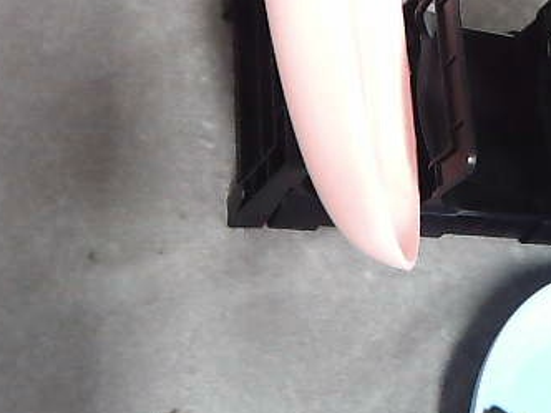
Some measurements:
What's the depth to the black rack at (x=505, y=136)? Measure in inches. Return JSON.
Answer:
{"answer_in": 16.1}
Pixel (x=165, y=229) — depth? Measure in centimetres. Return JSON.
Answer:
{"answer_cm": 33.7}
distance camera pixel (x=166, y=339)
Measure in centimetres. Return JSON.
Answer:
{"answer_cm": 32.1}
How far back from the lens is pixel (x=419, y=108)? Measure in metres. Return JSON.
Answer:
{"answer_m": 0.373}
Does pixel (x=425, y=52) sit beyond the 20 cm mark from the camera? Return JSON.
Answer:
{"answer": true}
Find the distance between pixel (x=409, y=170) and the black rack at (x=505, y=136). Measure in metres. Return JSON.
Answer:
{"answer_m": 0.116}
